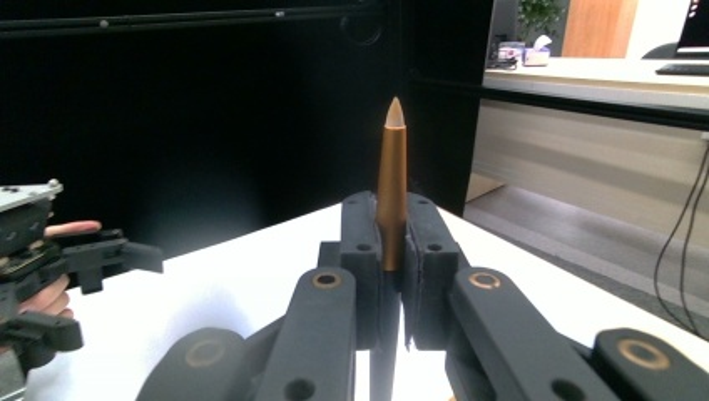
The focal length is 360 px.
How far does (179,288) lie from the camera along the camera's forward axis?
47.3 cm

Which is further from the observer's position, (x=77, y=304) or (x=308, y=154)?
(x=308, y=154)

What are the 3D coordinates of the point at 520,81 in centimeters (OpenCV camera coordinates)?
(61.8, -43.8, 133.8)

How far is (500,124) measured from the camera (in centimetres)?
162.4

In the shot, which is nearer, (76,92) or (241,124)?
(76,92)

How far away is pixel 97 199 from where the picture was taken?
108.7cm

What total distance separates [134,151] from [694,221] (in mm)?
1763

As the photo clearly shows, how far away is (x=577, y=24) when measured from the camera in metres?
3.626

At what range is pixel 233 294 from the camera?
17.92 inches

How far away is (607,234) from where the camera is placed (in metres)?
1.586

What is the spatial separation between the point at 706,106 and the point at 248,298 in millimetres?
1049

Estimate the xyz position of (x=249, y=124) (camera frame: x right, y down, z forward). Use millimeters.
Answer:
(-368, -264, 1282)

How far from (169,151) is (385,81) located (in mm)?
892

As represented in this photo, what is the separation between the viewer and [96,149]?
41.32 inches

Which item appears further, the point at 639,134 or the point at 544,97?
the point at 639,134

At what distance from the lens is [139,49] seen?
40.96 inches

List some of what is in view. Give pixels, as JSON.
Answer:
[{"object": "copper-coloured handle", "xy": [390, 192]}]

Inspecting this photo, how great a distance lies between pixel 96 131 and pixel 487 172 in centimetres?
156.6
